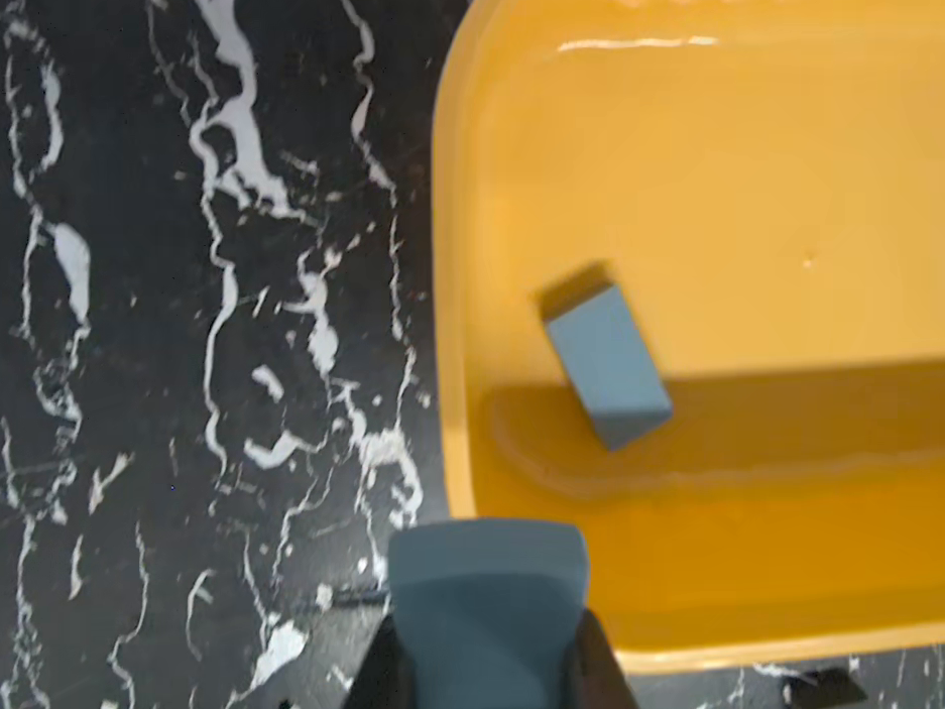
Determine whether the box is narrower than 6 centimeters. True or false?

true

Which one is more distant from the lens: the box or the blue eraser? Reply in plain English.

Comparing how far the box and the blue eraser are from the camera, the farther is the box.

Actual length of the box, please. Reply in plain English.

The longest measurement of the box is around 4 centimeters.

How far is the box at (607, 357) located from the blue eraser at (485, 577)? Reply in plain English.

The estimated distance from the blue eraser to the box is 13 centimeters.

